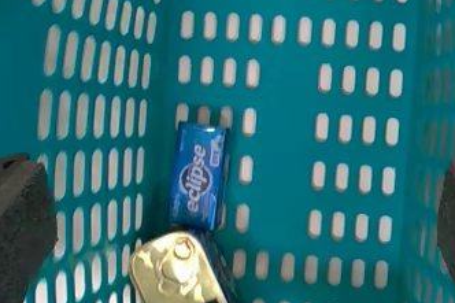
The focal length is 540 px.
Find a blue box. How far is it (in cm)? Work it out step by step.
Location: (199, 156)
Opposite edges: (172, 173), (223, 180)
Apparent size = √((223 - 172)² + (180 - 173)²) = 51 px
Real size ≈ 3.9 cm
Depth = focal length · real size / apparent size = 540 · 3.9 / 51 = 41.3 cm
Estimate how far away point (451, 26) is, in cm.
33.6
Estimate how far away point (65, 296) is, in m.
0.307
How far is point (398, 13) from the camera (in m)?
0.409
